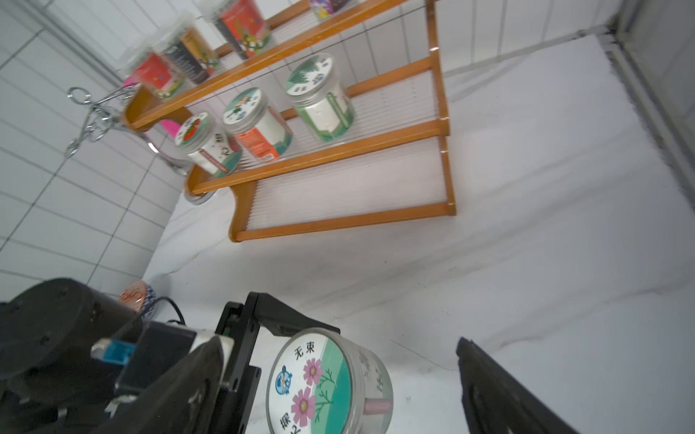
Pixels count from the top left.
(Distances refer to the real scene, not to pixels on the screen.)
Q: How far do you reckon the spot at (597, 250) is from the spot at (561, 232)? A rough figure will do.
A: 40 mm
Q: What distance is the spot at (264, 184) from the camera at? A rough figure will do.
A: 661 mm
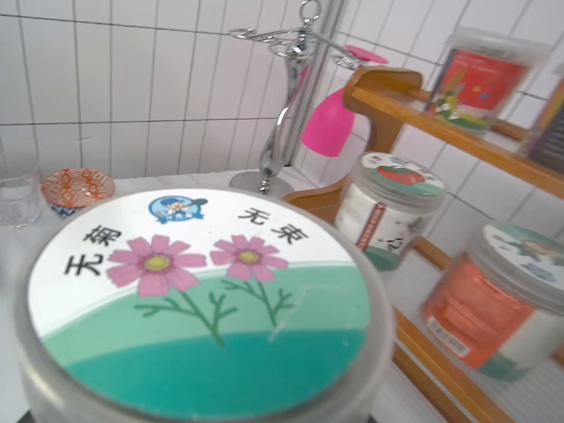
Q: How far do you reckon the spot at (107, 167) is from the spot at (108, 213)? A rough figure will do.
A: 685 mm
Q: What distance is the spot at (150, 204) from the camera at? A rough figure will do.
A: 93 mm
